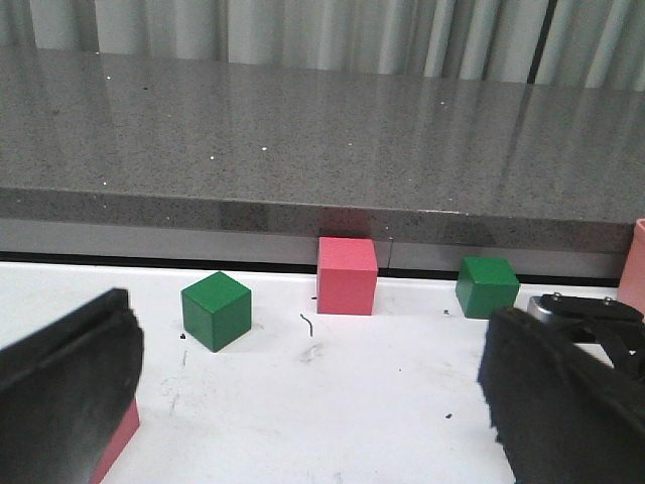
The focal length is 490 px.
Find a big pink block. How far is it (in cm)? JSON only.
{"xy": [348, 267], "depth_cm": 49.9}
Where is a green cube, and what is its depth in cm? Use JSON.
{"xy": [216, 305], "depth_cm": 45.3}
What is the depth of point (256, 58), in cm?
107.3
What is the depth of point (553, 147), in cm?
75.0
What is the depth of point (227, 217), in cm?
54.7
